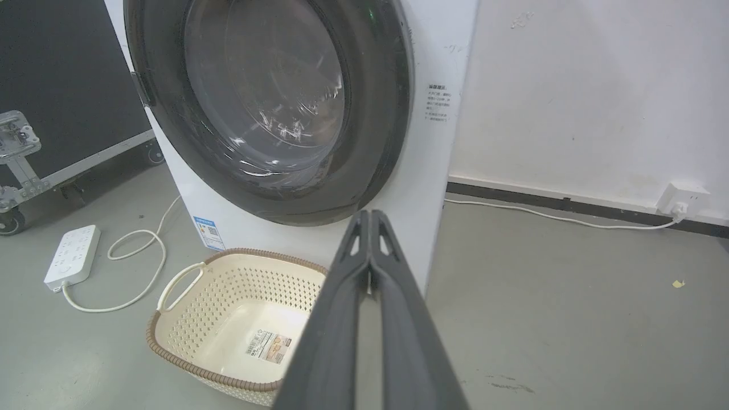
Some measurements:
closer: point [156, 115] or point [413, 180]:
point [413, 180]
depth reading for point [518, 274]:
732 mm
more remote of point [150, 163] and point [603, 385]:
point [150, 163]
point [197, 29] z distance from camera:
441 mm
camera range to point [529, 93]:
790 mm
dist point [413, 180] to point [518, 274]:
495 mm
